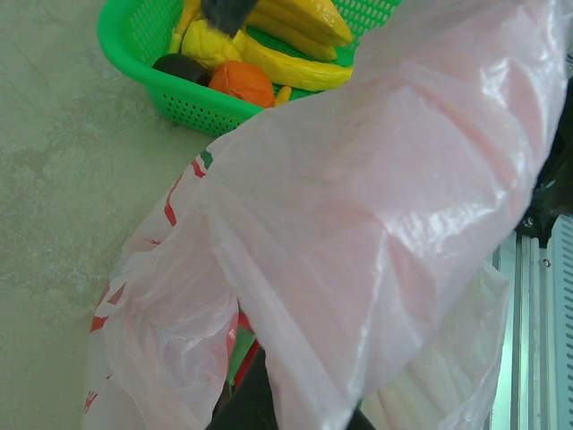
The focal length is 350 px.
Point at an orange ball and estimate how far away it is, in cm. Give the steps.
Location: (243, 81)
Edges: (216, 70), (273, 92)
Size in the image = sqrt((273 - 216)^2 + (92 - 70)^2) = 61 px
True size ≈ 5.8 cm
Depth = focal length * true size / size in the image = 350 * 5.8 / 61 = 33.3 cm
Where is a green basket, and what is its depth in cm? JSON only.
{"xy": [134, 27], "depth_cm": 32.2}
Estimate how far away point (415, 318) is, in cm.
9.1
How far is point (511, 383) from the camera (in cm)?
34.4
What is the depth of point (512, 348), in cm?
35.9
